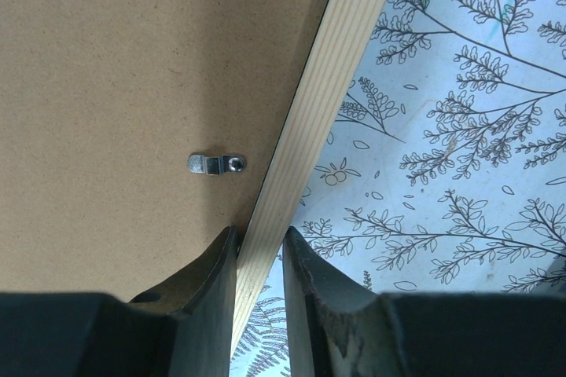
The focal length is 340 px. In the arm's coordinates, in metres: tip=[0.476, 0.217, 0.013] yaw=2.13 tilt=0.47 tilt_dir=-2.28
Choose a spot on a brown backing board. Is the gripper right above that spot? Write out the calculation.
Brown backing board: at (86, 89)
Where the gripper would land: (260, 233)
Error right in the image ≈ -0.068 m
Error up in the image ≈ 0.061 m
Image right, in the arm's axes = (cos(yaw), sin(yaw)) = (cos(2.13), sin(2.13)) = (-0.531, 0.848)
Image up, in the arm's axes = (-sin(yaw), cos(yaw)) = (-0.848, -0.531)
Move = error right * image right + error up * image up = -0.068 * (-0.531, 0.848) + 0.061 * (-0.848, -0.531) = (-0.016, -0.090) m
Goal = tip + move = (0.476, 0.217) + (-0.016, -0.090) = (0.460, 0.127) m
Distance to move = sqrt((-0.016)^2 + (-0.090)^2) = 0.091 m
Lined up (within 0.02 m)? 0.091 >= 0.02, so no
